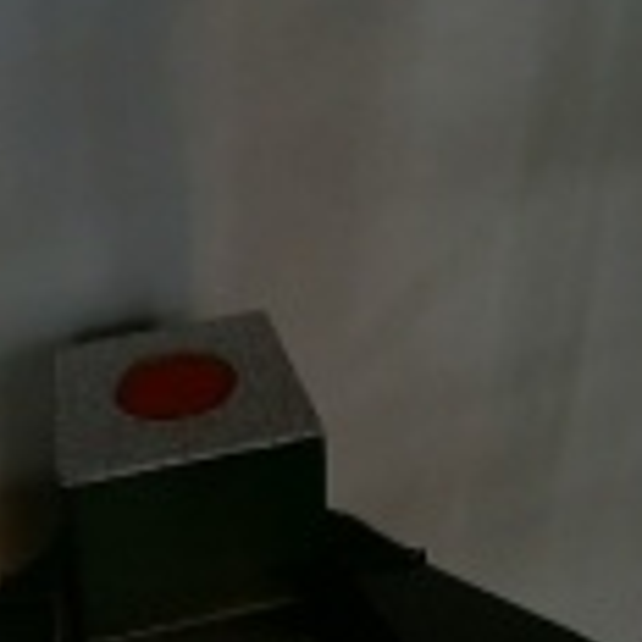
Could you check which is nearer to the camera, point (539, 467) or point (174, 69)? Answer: It looks like point (174, 69) is nearer.
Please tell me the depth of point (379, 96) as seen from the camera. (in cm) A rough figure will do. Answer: That's 15 cm.
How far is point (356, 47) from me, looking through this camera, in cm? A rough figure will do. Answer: The depth is 14 cm.
